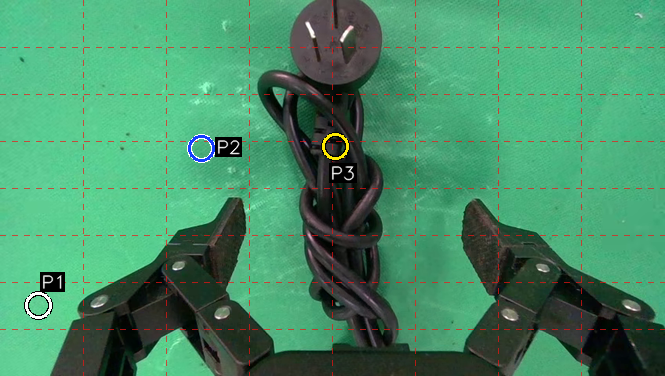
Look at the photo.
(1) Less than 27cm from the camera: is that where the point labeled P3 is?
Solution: Yes.
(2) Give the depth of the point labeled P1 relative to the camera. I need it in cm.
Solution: 21.0cm.
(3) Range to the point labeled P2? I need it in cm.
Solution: 18.5cm.
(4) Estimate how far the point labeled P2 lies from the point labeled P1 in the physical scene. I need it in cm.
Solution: 14.4cm.
